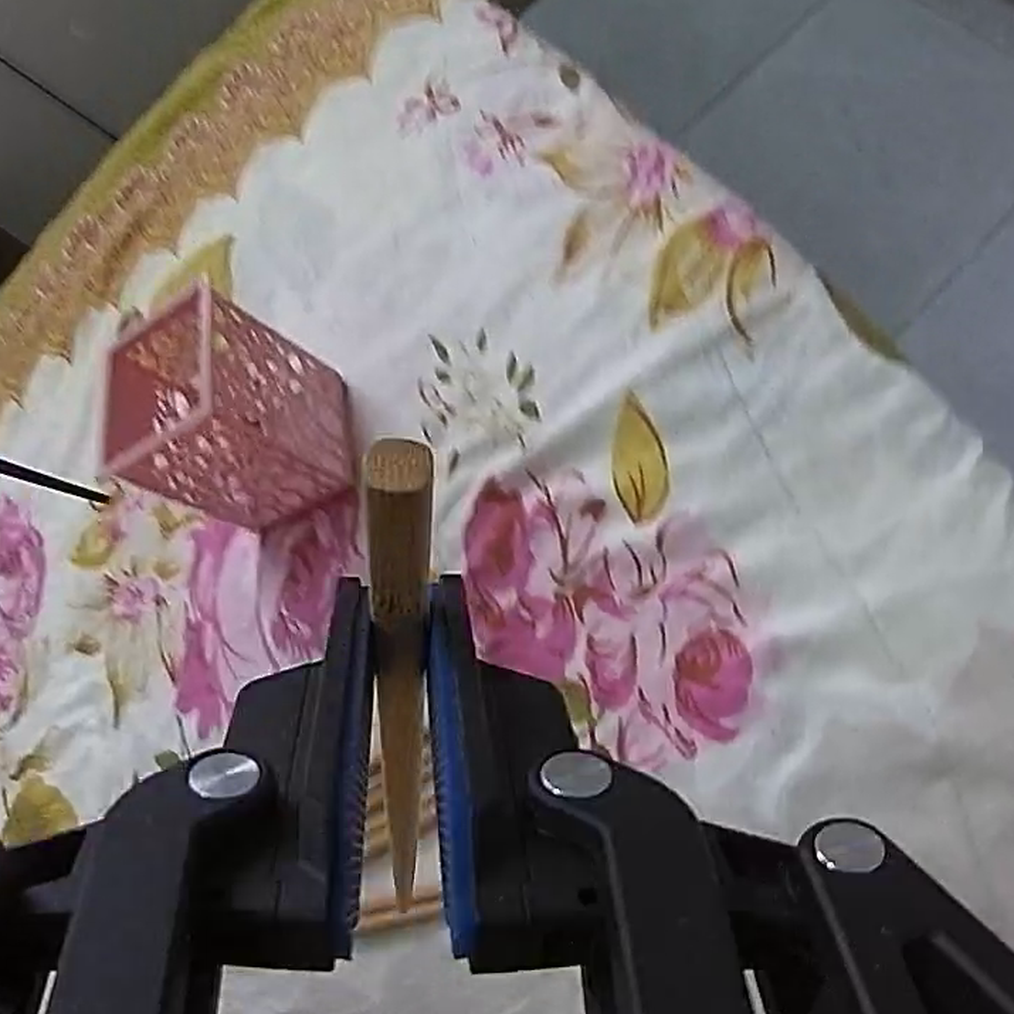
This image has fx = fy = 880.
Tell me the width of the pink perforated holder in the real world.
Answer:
About 0.127 metres.
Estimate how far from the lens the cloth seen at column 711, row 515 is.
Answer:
About 0.301 metres.
